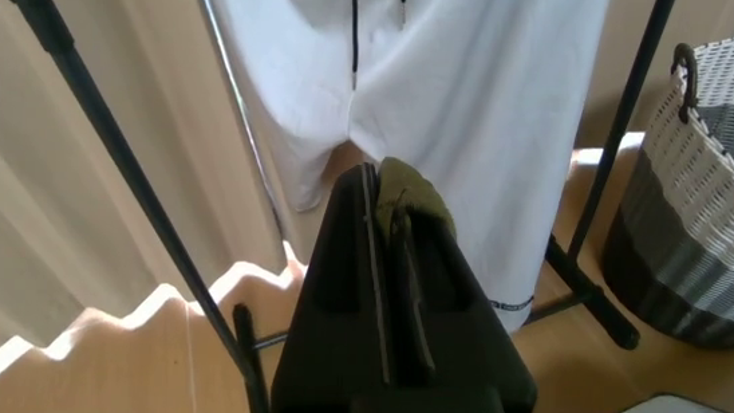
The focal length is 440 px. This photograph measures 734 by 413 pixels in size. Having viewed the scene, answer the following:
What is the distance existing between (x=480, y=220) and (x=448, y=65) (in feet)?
0.767

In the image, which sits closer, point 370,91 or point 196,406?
point 370,91

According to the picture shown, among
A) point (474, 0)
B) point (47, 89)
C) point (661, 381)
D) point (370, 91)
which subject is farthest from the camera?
point (661, 381)

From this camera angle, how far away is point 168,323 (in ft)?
3.512

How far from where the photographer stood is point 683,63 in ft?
2.511

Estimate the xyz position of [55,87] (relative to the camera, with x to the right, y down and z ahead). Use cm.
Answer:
(-51.8, -19.7, 68.8)

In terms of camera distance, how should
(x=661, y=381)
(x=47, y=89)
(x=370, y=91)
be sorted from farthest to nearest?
(x=661, y=381) > (x=47, y=89) > (x=370, y=91)

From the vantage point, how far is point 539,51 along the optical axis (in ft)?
1.271

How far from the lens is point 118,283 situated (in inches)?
40.28

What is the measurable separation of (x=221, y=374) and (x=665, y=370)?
3.068ft

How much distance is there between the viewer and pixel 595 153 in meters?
1.158

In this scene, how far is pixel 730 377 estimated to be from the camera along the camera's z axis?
2.923 feet

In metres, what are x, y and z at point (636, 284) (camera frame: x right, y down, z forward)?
(0.556, 0.162, 0.931)

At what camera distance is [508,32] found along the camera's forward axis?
0.379 meters

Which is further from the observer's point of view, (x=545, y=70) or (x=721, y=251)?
(x=721, y=251)

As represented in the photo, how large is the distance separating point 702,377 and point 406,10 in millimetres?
943

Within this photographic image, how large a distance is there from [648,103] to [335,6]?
0.920 m

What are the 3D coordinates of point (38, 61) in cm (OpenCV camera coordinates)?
(-52.2, -23.1, 65.3)

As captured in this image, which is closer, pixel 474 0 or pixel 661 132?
pixel 474 0

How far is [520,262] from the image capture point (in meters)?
0.614

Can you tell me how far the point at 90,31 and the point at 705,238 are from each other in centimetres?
101.1

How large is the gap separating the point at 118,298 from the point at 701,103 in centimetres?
136.9

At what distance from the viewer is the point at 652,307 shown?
0.912 meters
